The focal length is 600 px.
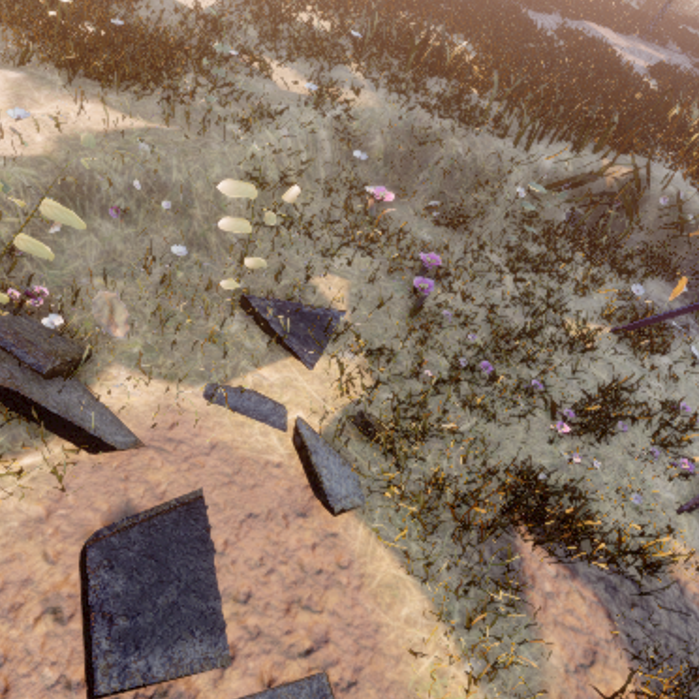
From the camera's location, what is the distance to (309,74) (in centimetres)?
1230

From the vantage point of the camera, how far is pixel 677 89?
813 inches

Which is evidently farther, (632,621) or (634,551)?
(634,551)

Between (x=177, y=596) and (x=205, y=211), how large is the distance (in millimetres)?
5418

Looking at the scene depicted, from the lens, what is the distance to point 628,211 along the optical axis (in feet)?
44.3

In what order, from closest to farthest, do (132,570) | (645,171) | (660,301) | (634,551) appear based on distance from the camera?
(132,570) → (634,551) → (660,301) → (645,171)

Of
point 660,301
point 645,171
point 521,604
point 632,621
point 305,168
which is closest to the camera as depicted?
point 521,604

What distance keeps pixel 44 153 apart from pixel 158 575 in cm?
557

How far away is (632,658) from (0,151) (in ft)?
30.2

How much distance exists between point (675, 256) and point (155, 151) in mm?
11015

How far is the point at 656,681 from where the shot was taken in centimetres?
596

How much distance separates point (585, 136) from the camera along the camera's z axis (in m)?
13.3

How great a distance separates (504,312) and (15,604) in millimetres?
7946

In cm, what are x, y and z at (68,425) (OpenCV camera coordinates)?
(-273, 76, 581)

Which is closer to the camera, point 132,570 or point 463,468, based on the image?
point 132,570

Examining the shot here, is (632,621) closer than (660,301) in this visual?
Yes

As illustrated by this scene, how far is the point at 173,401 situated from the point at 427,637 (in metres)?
3.66

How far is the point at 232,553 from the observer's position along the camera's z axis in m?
5.65

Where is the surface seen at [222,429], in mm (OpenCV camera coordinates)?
(-1413, 910, 6670)

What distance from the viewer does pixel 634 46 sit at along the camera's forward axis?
25.8 m

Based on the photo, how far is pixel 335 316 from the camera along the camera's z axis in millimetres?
8650

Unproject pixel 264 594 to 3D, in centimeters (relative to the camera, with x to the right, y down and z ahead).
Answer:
(-79, 228, 544)

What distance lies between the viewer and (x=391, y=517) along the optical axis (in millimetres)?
6470
